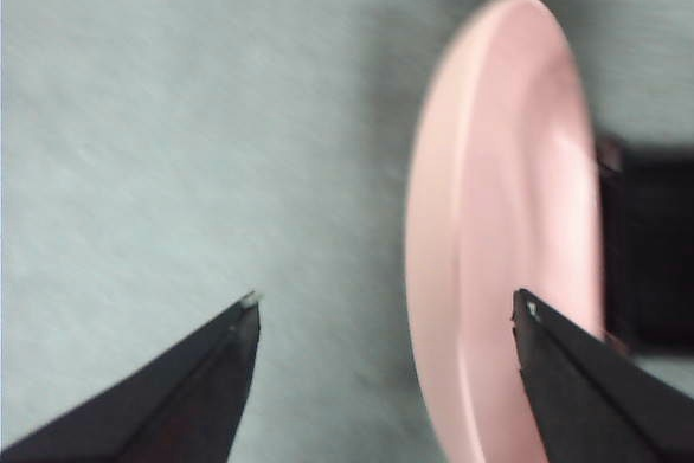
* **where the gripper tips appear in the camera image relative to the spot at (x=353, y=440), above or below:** above
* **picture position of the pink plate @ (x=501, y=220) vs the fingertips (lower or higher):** higher
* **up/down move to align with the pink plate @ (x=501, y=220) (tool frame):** down: 3.5 centimeters
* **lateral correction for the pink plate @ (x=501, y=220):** right
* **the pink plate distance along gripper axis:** 12.3 centimeters
